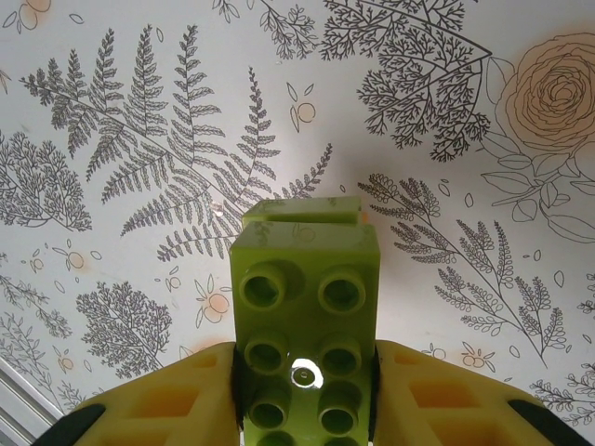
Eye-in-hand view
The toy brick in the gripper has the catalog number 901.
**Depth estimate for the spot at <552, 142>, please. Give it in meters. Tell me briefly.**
The camera sees the spot at <552, 142> at a depth of 0.128 meters.

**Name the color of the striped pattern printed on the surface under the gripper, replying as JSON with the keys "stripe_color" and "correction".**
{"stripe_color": null, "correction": "The surface is not striped; it has a printed pattern of plants and flowers."}

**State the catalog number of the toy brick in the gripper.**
Catalog number 901

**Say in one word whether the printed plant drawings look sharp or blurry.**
Sharp

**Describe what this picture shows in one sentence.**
A gripper with yellowish jaws holds a green studded toy brick over a pale surface printed with ferns, flowers and small fruits.

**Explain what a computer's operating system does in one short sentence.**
It manages the computer's hardware and lets programs run.

